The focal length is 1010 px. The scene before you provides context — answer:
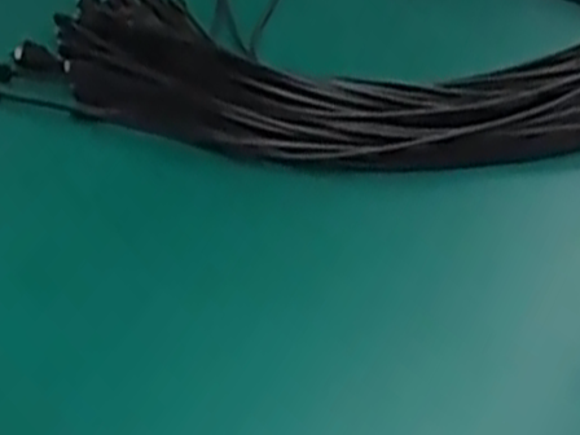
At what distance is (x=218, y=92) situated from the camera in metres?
0.641

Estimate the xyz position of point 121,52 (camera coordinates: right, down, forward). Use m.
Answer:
(-0.115, -0.113, 0.691)

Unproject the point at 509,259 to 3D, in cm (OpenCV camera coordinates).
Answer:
(15.1, 2.9, 68.6)

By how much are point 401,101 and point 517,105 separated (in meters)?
0.076

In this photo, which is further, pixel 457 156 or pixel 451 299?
pixel 451 299

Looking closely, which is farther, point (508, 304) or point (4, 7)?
point (4, 7)

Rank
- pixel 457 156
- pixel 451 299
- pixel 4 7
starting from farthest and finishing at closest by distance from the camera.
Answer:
pixel 4 7
pixel 451 299
pixel 457 156

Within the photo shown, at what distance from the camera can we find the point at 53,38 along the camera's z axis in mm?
756

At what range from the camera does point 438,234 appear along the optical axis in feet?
2.194

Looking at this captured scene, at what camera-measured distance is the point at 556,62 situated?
0.658 metres

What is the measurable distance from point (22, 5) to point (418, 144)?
0.368 m

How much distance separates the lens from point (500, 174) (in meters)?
0.640

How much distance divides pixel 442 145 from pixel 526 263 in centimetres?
12.3

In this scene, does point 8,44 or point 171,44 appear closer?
point 171,44

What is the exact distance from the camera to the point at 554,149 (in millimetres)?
630

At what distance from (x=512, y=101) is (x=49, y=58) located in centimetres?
33.2

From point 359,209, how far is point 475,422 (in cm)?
20.4

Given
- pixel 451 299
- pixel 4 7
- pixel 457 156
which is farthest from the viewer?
pixel 4 7

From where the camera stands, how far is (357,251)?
2.234ft

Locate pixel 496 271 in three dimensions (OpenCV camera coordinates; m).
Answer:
(0.143, 0.037, 0.693)

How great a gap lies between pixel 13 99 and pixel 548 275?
38.9 centimetres

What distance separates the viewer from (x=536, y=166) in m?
0.639

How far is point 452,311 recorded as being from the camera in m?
0.713
